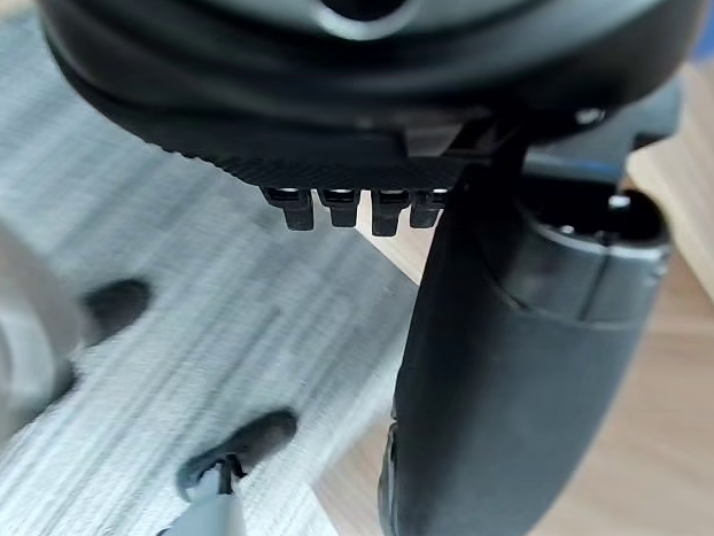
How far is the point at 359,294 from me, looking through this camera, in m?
0.68 m.
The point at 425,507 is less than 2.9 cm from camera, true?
No.
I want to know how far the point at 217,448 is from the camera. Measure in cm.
56 cm.
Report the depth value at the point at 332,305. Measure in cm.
65 cm.
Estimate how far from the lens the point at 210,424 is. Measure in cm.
55 cm.
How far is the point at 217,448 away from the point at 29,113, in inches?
22 in.
